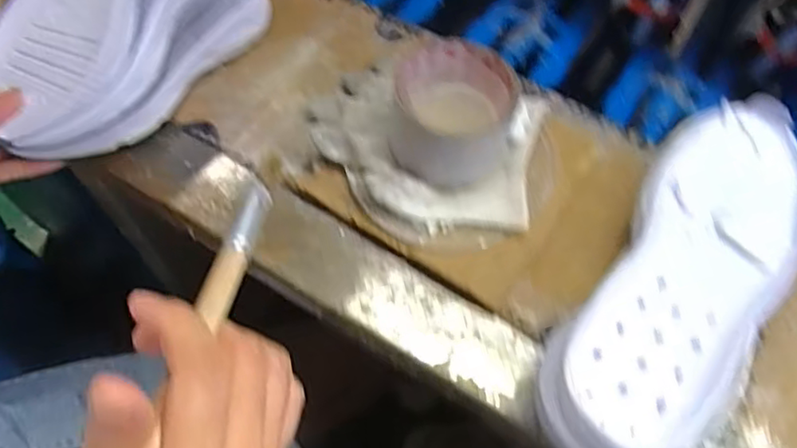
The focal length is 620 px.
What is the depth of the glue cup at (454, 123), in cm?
40.8
